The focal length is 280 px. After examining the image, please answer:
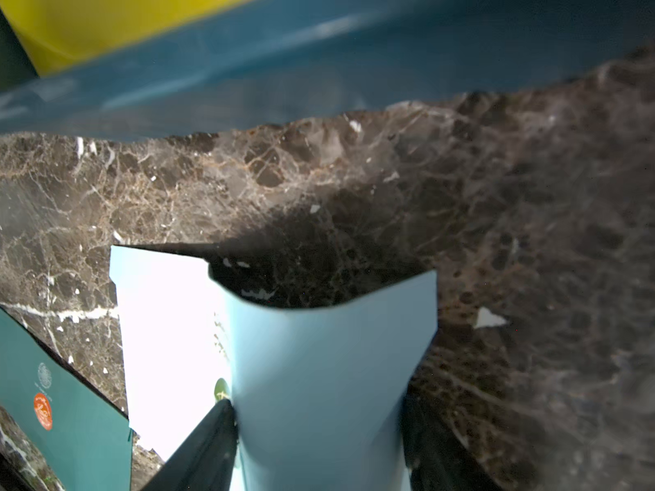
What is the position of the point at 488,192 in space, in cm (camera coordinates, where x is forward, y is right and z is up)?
(8.2, 4.6, 1.4)

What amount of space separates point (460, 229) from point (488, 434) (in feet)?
0.203

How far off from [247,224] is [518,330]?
0.334 ft

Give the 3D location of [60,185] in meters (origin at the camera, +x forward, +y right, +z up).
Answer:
(0.172, -0.172, 0.036)

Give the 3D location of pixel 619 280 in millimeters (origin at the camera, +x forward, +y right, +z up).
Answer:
(73, 74, -8)

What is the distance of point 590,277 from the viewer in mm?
75

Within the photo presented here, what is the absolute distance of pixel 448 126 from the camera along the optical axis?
0.084 meters

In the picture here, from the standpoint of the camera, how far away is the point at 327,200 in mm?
101

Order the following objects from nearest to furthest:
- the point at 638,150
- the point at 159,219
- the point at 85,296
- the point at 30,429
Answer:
the point at 638,150 → the point at 159,219 → the point at 85,296 → the point at 30,429

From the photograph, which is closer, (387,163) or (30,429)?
(387,163)

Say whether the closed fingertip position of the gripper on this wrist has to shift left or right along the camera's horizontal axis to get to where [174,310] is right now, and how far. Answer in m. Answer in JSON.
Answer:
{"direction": "left", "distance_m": 0.076}

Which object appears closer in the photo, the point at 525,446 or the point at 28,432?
the point at 525,446

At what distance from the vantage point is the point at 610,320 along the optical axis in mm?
74

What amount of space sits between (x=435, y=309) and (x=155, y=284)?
0.137m

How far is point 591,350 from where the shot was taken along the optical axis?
76mm

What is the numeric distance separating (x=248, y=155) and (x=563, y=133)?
0.101 m

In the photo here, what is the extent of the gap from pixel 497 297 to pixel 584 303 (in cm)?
2.0

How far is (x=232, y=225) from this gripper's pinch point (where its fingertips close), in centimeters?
7.7

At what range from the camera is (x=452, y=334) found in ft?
0.295

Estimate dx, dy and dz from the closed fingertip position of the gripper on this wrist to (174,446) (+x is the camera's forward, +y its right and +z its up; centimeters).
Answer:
(5.7, -8.5, -5.4)

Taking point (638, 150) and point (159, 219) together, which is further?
point (159, 219)

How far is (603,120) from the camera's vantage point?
0.071 meters

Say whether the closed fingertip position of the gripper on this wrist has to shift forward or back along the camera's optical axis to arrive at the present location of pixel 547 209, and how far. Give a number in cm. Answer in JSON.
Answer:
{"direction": "back", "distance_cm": 1.7}

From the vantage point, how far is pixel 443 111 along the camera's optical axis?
0.275ft

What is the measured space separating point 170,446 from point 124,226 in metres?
0.120

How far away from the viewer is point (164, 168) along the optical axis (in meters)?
0.133

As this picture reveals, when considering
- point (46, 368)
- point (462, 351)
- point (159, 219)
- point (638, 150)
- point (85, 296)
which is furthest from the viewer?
point (46, 368)
